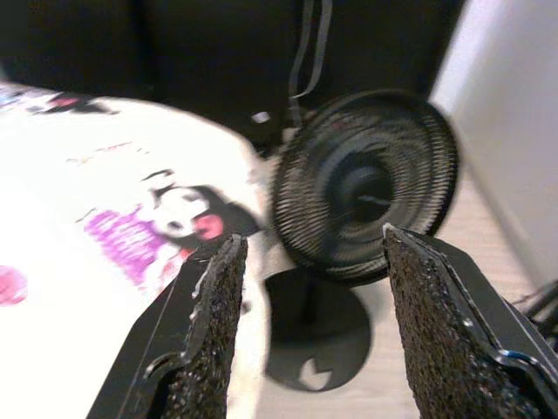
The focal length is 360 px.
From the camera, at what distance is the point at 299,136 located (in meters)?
0.524

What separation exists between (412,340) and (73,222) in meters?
0.469

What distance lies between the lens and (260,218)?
0.578m

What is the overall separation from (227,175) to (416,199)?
332 millimetres

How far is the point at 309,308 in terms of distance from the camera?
909mm

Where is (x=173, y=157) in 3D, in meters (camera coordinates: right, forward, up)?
(-0.182, 0.595, 0.087)

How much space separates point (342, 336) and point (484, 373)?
2.848ft

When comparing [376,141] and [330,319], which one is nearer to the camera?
[376,141]

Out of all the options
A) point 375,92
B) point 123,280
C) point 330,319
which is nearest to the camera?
point 123,280

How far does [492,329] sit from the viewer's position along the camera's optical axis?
6.2 centimetres

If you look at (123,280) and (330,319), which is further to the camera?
(330,319)

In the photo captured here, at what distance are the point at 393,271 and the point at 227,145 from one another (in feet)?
1.948

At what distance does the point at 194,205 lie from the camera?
50.9 cm

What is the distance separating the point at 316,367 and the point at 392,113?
594 mm

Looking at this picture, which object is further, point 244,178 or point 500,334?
point 244,178

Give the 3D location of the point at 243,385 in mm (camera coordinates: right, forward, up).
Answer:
(-41, 379, -187)

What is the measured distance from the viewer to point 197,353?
0.063 m

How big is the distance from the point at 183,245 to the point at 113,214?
4.22 inches

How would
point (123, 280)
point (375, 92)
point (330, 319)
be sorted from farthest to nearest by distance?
point (330, 319), point (375, 92), point (123, 280)

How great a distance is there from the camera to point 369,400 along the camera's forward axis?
80.7 cm

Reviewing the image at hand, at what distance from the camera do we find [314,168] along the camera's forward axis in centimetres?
54.9

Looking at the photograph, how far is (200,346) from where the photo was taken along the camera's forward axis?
64 mm

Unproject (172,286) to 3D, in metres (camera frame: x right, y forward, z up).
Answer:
(-0.024, 0.076, -0.016)
